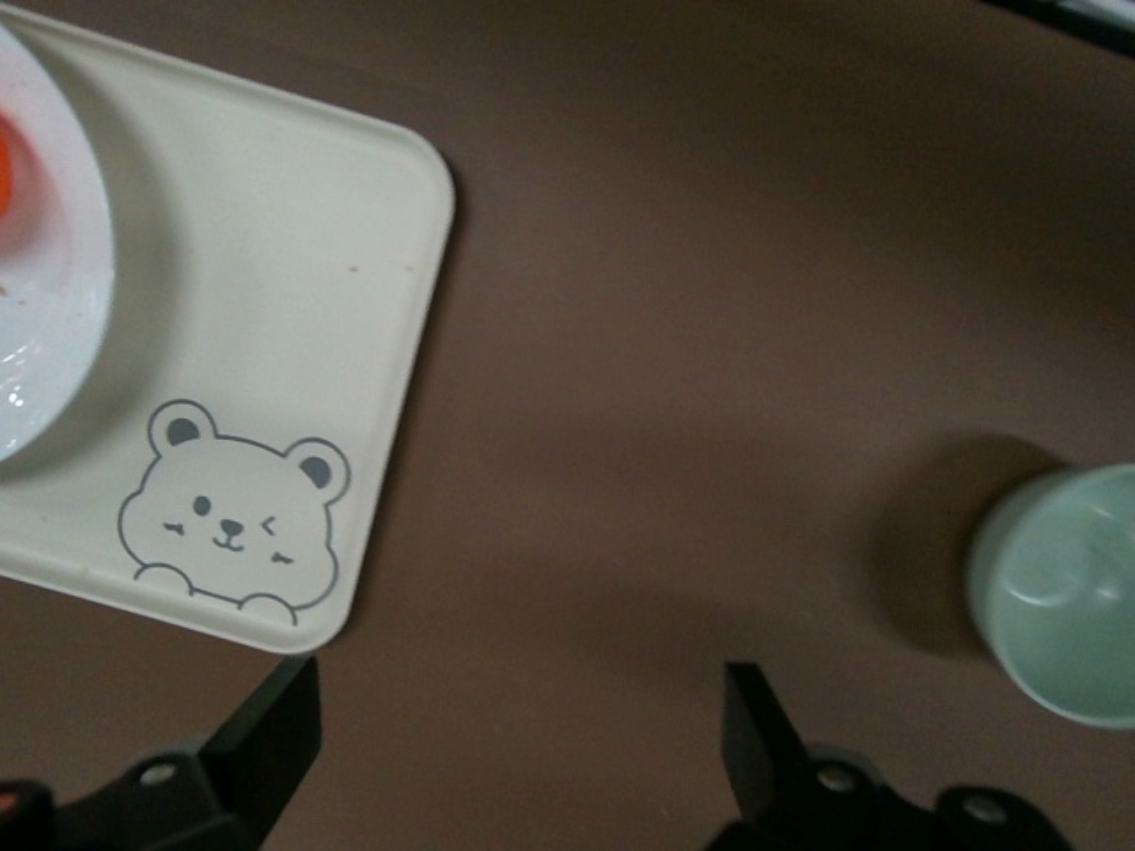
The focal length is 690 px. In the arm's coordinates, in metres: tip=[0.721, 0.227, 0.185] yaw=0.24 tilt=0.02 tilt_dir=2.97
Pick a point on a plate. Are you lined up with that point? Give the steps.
Plate: pixel (57, 238)
Going straight down, the gripper lands at: (553, 504)
Gap right in the image ≈ -0.236 m
Gap up in the image ≈ 0.137 m
Image right, in the arm's axes = (cos(yaw), sin(yaw)) = (cos(0.24), sin(0.24)) = (0.971, 0.238)
Image up, in the arm's axes = (-sin(yaw), cos(yaw)) = (-0.238, 0.971)
Move = gap right × image right + gap up × image up = -0.236 × (0.971, 0.238) + 0.137 × (-0.238, 0.971) = (-0.262, 0.077) m
Target = tip + move = (0.721, 0.227) + (-0.262, 0.077) = (0.459, 0.304) m
Length of the move = √((-0.262)² + 0.077²) = 0.273 m
Lined up (within 0.02 m)? 0.273 ≥ 0.02, so no
